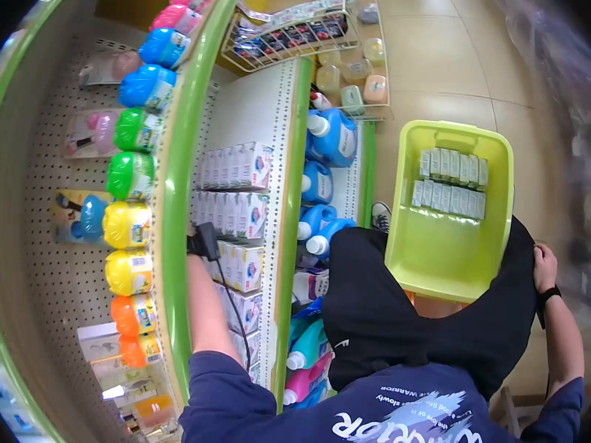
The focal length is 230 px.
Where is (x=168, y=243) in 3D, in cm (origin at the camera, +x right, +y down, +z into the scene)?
(-16.1, 2.6, 25.4)

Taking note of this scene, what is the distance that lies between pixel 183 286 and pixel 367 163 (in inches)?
29.10

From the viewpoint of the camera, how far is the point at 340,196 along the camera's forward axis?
2.744 feet

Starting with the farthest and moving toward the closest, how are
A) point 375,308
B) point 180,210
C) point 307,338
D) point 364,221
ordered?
1. point 364,221
2. point 307,338
3. point 375,308
4. point 180,210

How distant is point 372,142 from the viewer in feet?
2.624

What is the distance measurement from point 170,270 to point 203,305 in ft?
0.315

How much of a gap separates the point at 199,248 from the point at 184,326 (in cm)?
14.8

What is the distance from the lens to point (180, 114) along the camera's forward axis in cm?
25.6

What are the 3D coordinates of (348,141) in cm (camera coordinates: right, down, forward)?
(17.6, -26.9, 71.7)

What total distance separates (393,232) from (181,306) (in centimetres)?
56.5

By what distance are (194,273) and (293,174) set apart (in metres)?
0.292

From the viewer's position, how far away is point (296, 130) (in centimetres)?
49.4

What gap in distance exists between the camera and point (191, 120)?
257 mm

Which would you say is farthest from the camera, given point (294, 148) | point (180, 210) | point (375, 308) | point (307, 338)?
point (307, 338)

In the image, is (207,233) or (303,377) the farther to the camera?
(303,377)

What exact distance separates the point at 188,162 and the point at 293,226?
0.939 ft

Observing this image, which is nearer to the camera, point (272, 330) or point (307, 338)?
point (272, 330)

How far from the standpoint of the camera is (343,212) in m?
0.824

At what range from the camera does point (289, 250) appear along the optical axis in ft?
1.631

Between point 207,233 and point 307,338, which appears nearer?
point 207,233

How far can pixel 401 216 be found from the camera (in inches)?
32.56

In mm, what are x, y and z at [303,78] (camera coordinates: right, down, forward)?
(18, -356, 481)

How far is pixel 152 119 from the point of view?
255mm
